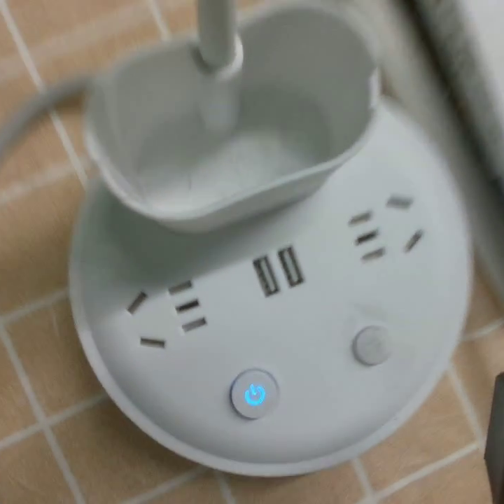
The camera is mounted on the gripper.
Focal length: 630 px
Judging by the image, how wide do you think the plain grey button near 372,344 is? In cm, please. 1.3 centimeters
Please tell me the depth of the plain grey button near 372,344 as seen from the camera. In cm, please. 21.9 centimeters
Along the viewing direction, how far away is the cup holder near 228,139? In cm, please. 20.4 centimeters
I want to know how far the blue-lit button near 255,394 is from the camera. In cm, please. 21.0 centimeters
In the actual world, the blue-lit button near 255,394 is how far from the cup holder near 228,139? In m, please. 0.084 meters
